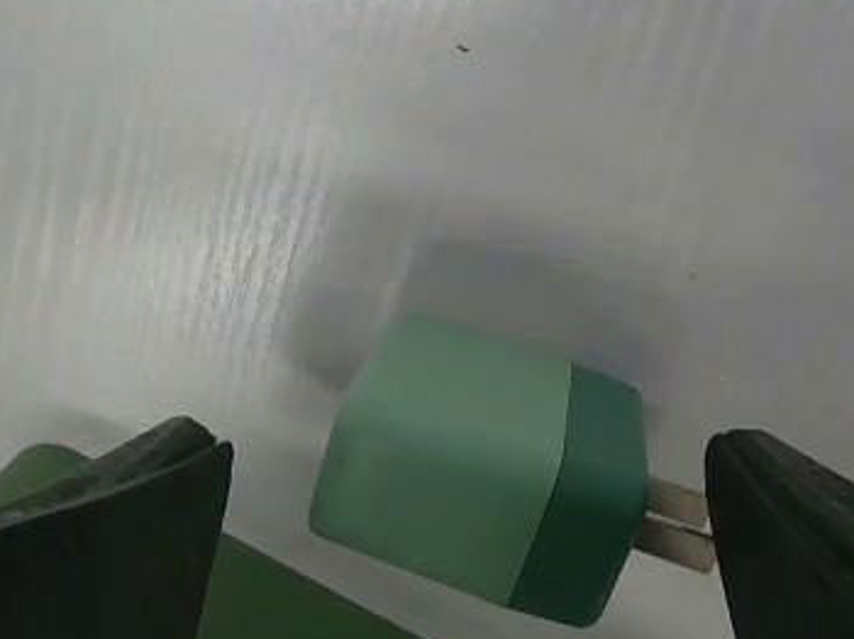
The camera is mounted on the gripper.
In a selfie-style mirrored version of this photo, is the green strip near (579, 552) on the left side?
[A] no
[B] yes
-> B
Suppose a camera move to centre the green strip is too small. Which side of centre will the green strip still be on, left or right?
[A] left
[B] right
-> B
